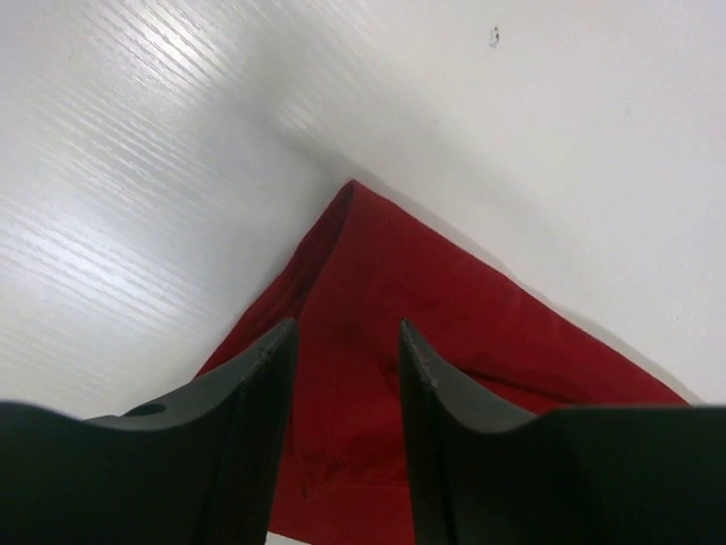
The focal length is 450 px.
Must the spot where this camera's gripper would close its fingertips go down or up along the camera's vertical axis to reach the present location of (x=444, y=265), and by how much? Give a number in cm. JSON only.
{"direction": "up", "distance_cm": 2.2}

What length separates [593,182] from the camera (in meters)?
0.212

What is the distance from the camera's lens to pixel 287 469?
0.214 metres

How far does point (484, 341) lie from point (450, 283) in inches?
1.47

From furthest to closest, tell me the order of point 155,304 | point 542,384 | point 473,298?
point 542,384 > point 473,298 > point 155,304

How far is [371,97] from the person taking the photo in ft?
0.575

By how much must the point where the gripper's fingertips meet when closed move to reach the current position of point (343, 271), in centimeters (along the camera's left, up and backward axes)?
(0.2, 1.9, -4.2)

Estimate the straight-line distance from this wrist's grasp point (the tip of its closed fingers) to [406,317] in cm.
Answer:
6.2

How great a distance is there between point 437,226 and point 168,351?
0.131 metres

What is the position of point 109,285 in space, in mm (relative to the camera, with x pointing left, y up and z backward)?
(102, -4, -178)

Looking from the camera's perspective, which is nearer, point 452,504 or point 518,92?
point 452,504

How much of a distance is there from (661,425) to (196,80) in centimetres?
17.2

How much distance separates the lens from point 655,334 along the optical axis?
258 mm

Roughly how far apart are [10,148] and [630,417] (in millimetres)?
195

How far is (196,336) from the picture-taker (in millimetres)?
194

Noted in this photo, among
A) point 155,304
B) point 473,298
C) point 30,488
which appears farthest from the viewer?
point 473,298

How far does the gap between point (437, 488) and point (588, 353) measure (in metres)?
0.206

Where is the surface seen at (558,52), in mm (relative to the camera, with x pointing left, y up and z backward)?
(-82, 94, -186)

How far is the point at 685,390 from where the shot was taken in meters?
0.283

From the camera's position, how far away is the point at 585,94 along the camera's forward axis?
0.641 ft

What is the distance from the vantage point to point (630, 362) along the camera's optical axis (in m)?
0.251

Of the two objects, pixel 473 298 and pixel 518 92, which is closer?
pixel 518 92

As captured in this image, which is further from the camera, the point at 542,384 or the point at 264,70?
the point at 542,384

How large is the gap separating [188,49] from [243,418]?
0.441 ft

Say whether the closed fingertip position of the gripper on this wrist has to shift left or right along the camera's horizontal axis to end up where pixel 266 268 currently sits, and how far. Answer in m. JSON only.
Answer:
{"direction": "left", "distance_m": 0.035}

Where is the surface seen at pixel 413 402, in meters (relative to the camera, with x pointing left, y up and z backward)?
(-0.011, -0.026, -0.093)

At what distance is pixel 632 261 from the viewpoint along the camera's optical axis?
23.5cm
